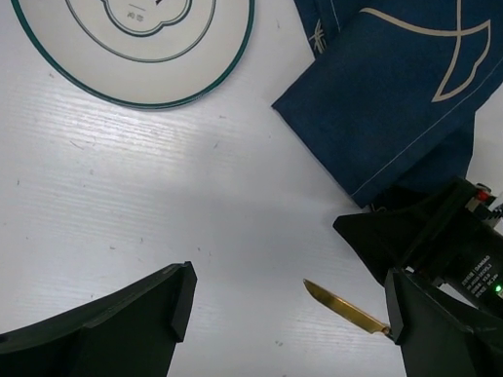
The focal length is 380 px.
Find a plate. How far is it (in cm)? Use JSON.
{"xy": [139, 51], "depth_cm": 31.5}
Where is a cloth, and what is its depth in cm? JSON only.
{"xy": [404, 72], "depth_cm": 35.1}
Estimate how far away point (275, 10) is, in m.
0.34
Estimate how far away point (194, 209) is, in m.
0.36
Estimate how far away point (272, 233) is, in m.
0.38
